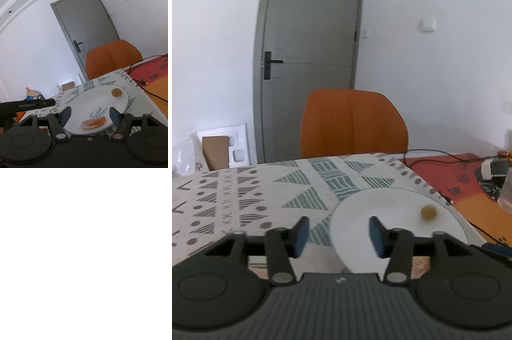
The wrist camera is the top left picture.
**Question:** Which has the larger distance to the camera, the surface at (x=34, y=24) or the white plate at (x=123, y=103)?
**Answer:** the surface at (x=34, y=24)

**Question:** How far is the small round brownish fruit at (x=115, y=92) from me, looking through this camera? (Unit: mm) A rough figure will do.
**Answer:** 267 mm

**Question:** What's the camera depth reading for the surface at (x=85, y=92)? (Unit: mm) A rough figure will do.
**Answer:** 358 mm

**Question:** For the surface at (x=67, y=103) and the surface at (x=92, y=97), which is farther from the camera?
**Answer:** the surface at (x=67, y=103)

